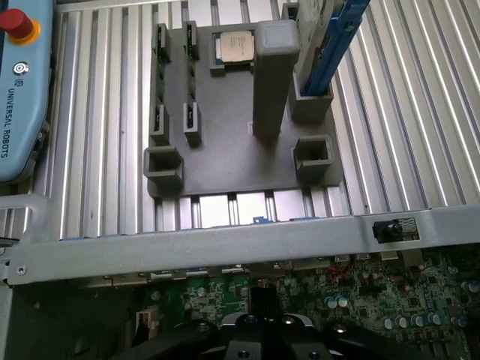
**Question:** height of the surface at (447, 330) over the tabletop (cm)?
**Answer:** 2.4

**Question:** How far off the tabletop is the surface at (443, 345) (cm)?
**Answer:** 2.5

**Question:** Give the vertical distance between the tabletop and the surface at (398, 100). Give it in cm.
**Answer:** 0.0

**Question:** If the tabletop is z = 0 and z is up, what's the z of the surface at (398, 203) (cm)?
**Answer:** 0.0

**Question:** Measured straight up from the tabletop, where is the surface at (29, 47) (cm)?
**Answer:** 3.8

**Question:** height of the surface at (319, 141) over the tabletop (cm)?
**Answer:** 4.3

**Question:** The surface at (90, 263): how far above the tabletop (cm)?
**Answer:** 17.3

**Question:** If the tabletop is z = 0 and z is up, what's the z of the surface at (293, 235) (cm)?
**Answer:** 17.4

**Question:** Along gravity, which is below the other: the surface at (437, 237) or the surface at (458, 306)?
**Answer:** surface at (458, 306)

